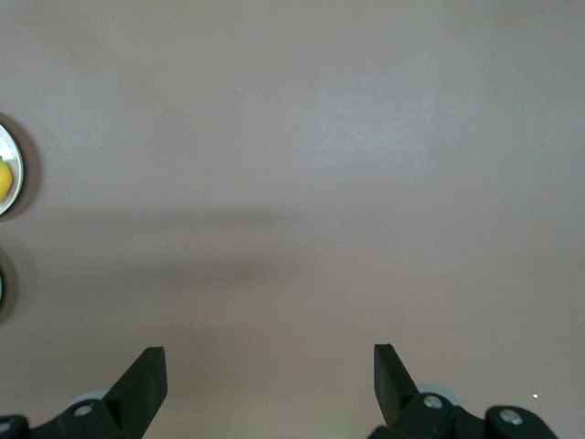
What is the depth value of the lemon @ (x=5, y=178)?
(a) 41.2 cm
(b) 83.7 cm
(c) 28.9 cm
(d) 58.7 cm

d

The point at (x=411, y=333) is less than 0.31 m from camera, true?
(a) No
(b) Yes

a

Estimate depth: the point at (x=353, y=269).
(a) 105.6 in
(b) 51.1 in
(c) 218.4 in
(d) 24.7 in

d

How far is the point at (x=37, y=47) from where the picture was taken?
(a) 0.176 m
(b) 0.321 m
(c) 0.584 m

c

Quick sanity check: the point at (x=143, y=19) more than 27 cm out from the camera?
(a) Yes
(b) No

a

